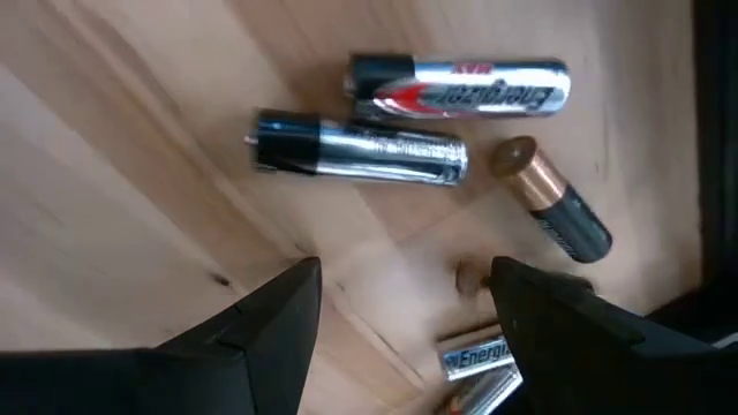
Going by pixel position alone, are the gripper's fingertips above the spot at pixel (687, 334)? Yes
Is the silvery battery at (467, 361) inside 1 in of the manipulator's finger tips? No
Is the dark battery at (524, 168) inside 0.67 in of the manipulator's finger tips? No
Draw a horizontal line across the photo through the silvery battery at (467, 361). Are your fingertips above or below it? Above
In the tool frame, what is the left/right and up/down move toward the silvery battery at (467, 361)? 0.9 in to the right, then 1.6 in down
